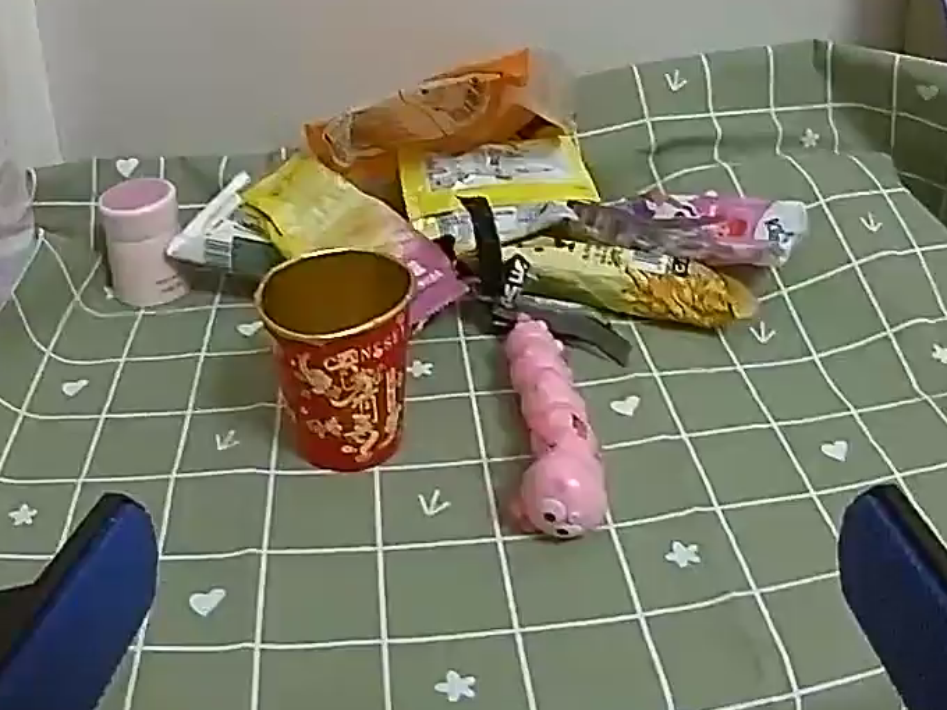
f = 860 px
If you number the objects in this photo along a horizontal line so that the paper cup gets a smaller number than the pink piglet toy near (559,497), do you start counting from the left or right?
left
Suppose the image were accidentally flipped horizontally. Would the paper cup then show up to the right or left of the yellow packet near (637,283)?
right
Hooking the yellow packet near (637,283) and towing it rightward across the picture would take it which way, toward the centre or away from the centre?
away from the centre
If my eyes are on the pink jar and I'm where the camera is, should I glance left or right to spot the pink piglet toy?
right
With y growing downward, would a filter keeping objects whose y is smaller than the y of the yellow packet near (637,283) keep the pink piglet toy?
no
